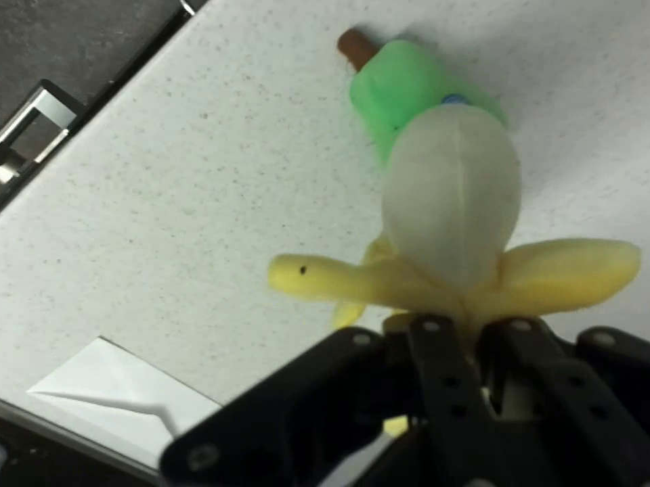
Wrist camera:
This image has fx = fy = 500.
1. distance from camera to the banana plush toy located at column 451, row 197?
14.1 cm
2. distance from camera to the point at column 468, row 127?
14.7 cm
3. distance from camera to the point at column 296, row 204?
31.1 cm
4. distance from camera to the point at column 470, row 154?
14.3 cm
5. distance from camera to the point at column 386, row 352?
12.2 cm
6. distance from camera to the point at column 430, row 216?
14.2 cm
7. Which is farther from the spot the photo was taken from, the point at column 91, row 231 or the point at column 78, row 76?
the point at column 78, row 76
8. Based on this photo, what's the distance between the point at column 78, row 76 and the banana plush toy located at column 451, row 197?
123.3 cm
